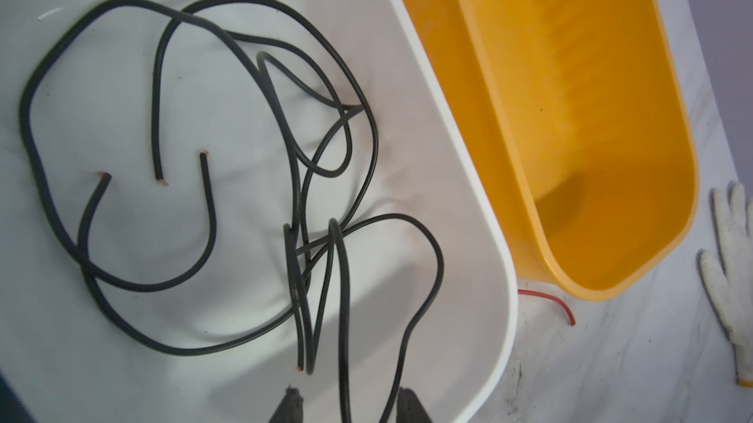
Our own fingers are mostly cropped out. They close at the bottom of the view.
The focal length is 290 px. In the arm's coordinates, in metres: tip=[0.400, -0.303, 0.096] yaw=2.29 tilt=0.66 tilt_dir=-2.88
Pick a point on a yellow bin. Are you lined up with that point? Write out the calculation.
Yellow bin: at (552, 63)
Where the gripper would land if lowered straight down: (311, 357)
Gap right in the image ≈ 0.196 m
Gap up in the image ≈ 0.202 m
Image right, in the arm's axes = (cos(yaw), sin(yaw)) = (cos(2.29), sin(2.29)) = (-0.659, 0.752)
Image up, in the arm's axes = (-sin(yaw), cos(yaw)) = (-0.752, -0.659)
Move = gap right × image right + gap up × image up = 0.196 × (-0.659, 0.752) + 0.202 × (-0.752, -0.659) = (-0.281, 0.014) m
Goal = tip + move = (0.400, -0.303) + (-0.281, 0.014) = (0.119, -0.289) m
Distance to move = √((-0.281)² + 0.014²) = 0.281 m
Lined up (within 0.02 m)? 0.281 ≥ 0.02, so no
